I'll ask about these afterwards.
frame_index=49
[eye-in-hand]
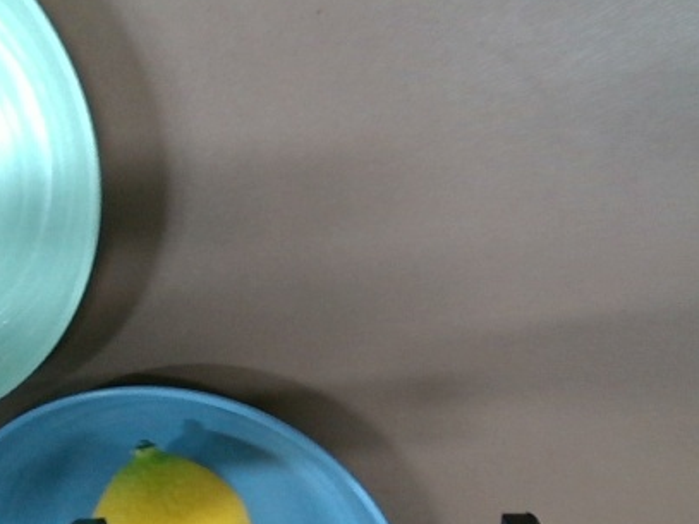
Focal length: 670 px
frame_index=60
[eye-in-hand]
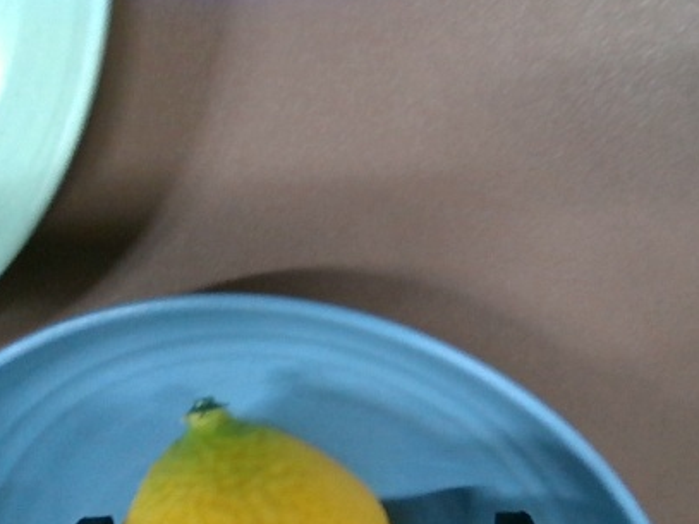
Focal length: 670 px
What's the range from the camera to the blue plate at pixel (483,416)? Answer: 14.0 centimetres.
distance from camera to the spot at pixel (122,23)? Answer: 14.4 centimetres.
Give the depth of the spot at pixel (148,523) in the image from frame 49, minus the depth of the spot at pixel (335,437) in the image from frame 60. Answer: 7.5 centimetres.
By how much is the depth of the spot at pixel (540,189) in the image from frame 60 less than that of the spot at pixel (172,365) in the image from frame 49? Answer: 11.7 centimetres.
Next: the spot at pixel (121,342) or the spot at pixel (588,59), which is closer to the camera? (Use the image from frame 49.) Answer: The spot at pixel (588,59).
